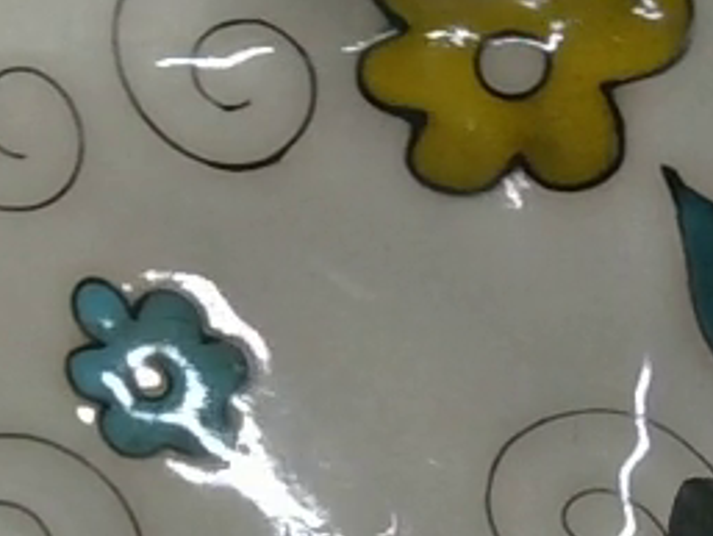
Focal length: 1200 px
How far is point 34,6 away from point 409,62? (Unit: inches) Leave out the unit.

2.5

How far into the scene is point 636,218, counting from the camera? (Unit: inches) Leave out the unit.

7.2

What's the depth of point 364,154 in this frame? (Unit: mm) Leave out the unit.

193

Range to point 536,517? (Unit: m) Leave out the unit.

0.205

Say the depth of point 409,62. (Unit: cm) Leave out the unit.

18.6

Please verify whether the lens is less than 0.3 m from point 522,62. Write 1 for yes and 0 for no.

1

